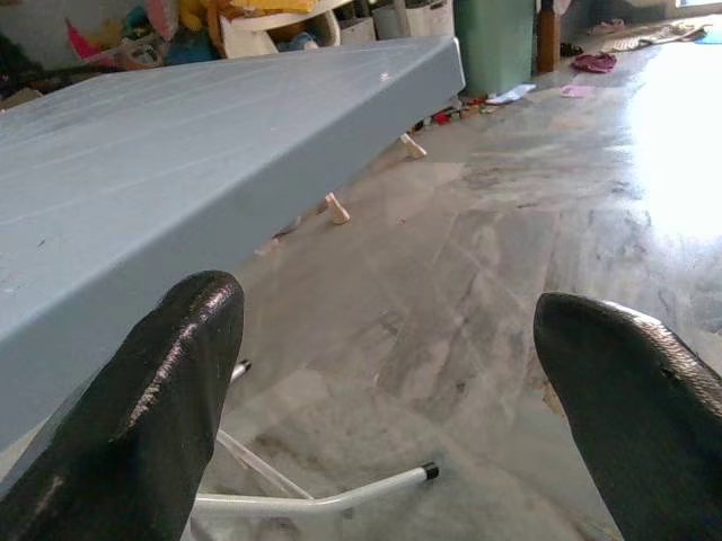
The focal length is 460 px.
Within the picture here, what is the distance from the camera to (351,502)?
769 mm

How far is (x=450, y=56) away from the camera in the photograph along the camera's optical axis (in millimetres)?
385

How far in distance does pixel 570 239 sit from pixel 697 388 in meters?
1.344

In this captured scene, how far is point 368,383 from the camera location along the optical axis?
1059 mm

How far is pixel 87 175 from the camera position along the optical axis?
33.9cm

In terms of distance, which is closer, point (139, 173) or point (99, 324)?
point (99, 324)

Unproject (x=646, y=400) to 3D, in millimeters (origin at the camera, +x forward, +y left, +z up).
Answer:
(69, -42, -19)

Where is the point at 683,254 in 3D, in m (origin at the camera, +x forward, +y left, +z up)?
(1.147, -0.794, 0.046)

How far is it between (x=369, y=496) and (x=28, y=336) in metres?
0.721

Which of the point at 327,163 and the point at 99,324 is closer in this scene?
the point at 99,324

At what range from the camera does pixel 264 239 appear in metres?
0.271

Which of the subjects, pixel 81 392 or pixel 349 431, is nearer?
pixel 81 392

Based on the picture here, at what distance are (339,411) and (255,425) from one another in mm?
197

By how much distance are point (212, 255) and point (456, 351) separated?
899 mm

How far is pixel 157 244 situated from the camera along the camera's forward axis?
22.4 cm

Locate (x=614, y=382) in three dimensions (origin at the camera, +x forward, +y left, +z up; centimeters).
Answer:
(7.7, -4.2, -1.9)

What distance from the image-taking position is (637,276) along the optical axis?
1124mm

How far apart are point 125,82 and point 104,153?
423 millimetres

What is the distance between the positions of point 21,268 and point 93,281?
0.056 metres

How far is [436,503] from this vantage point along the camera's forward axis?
32.46 inches

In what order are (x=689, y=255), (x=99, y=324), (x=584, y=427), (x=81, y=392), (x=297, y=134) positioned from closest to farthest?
(x=81, y=392), (x=584, y=427), (x=99, y=324), (x=297, y=134), (x=689, y=255)

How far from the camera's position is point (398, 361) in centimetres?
108.9

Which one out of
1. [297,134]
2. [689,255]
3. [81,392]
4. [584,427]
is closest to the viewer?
[81,392]
